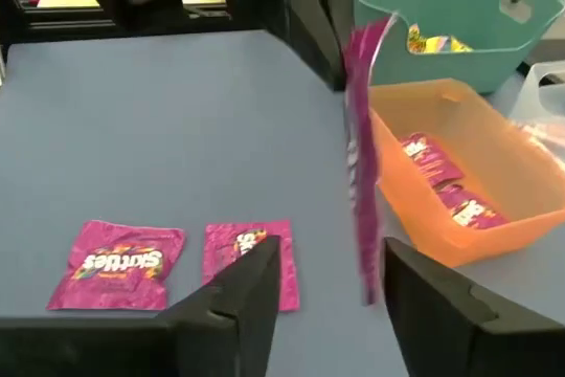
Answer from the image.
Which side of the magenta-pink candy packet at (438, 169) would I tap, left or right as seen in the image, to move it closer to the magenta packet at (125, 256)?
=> right
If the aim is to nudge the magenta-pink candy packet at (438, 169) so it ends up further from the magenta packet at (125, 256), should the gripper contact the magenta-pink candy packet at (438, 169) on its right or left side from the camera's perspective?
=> left
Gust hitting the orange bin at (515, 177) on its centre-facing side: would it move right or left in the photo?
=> right
